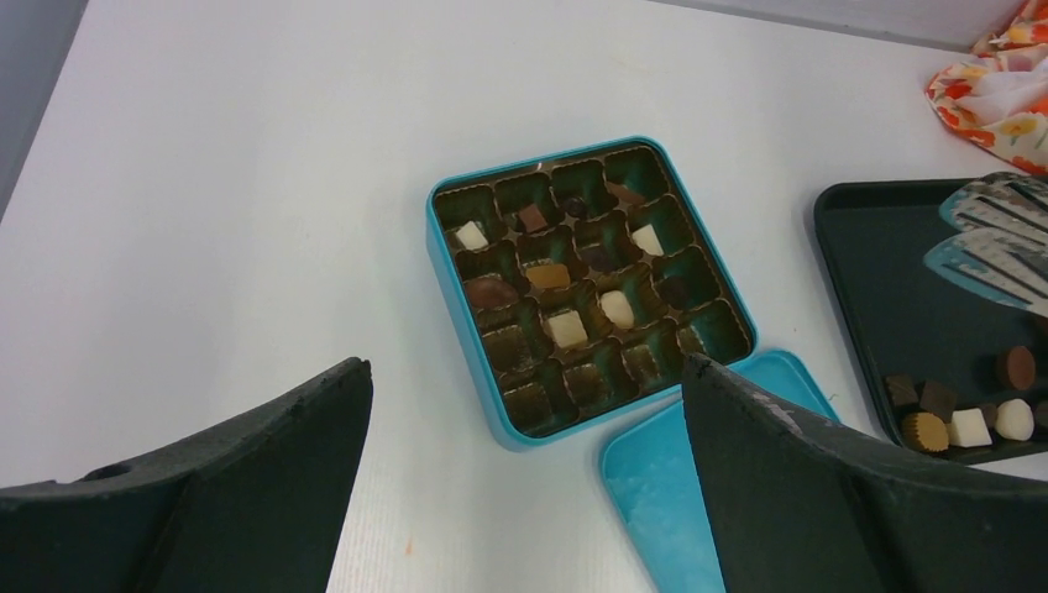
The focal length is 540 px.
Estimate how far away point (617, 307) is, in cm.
37.8
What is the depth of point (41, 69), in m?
0.402
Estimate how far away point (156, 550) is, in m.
0.063
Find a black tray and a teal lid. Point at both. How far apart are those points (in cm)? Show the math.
Black tray: at (933, 332), depth ≈ 44.9 cm
Teal lid: at (649, 476), depth ≈ 36.5 cm
Offset across the image ≈ 27.7 cm
Depth offset = 44.9 - 36.5 = 8.4 cm
Straight-line distance = √(offset across the image² + depth offset²) = √(27.7² + 8.4²) = 28.9 cm
